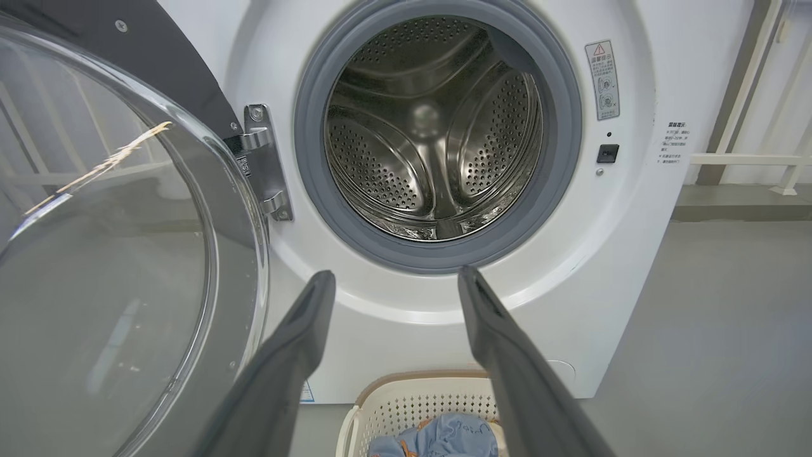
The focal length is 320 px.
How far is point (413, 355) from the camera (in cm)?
48.5
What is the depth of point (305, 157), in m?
0.356
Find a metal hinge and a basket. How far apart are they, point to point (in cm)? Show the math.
Metal hinge: pixel (257, 154), depth ≈ 32.7 cm
Basket: pixel (407, 397), depth ≈ 48.4 cm
Difference in the image plane ≈ 37.7 cm
Depth difference = 48.4 - 32.7 = 15.7 cm
Straight-line distance = sqrt(difference in the image plane^2 + depth difference^2) = sqrt(37.7^2 + 15.7^2) = 40.8 cm
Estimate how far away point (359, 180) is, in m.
0.398
